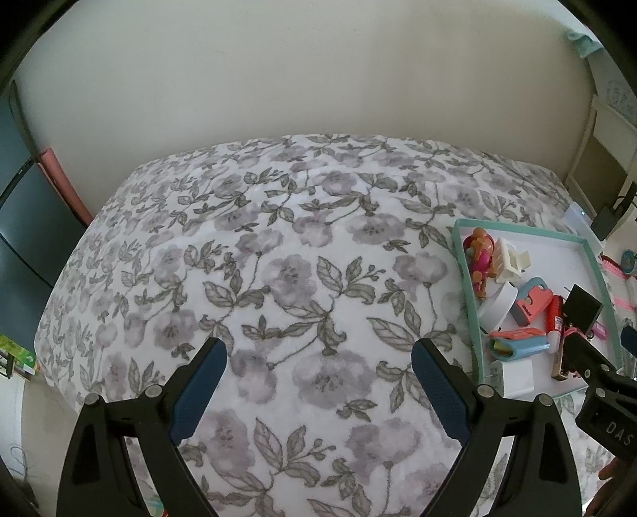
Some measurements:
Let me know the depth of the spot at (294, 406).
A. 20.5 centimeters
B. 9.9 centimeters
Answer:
A
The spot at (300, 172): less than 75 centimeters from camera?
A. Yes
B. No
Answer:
A
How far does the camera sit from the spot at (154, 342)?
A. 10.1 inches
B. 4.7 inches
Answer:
A
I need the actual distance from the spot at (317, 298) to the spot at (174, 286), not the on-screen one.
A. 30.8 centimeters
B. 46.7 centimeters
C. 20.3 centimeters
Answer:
C
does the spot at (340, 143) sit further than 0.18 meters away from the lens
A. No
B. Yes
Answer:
B
